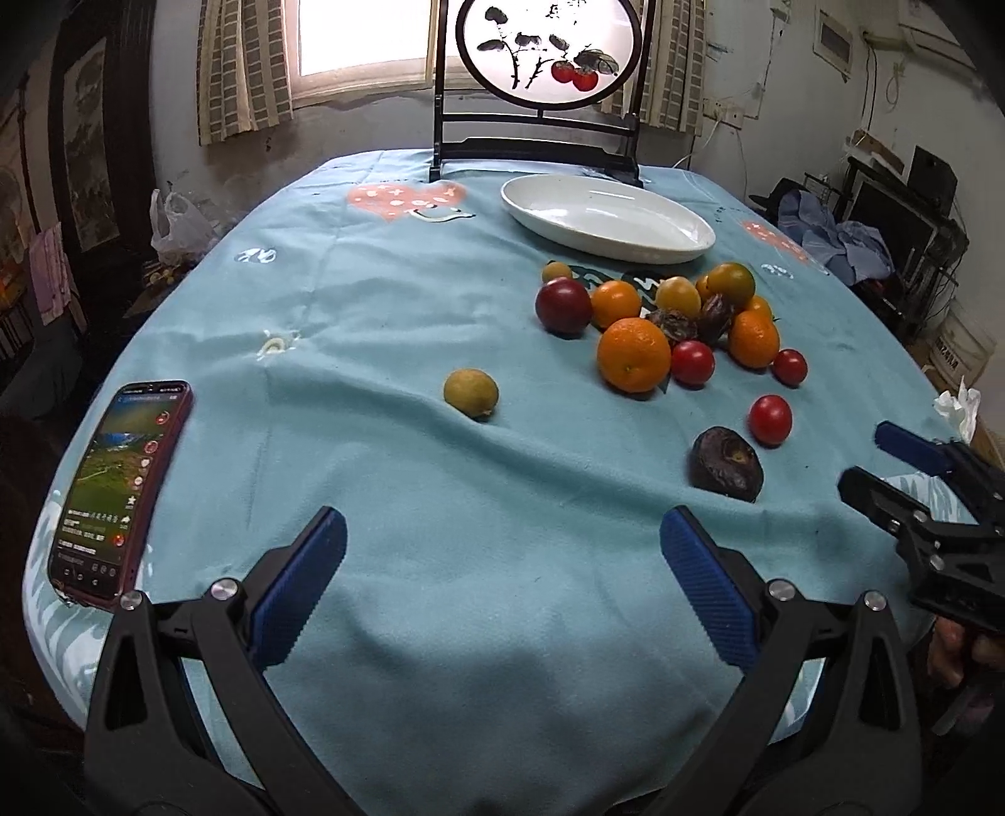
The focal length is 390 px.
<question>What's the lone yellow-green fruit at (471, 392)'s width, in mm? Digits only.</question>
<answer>29</answer>
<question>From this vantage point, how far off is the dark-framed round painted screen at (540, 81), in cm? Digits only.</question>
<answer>48.4</answer>
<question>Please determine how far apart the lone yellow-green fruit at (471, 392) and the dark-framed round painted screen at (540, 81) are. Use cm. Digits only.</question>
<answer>60.6</answer>
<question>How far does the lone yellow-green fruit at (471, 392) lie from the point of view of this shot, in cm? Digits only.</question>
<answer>19.6</answer>
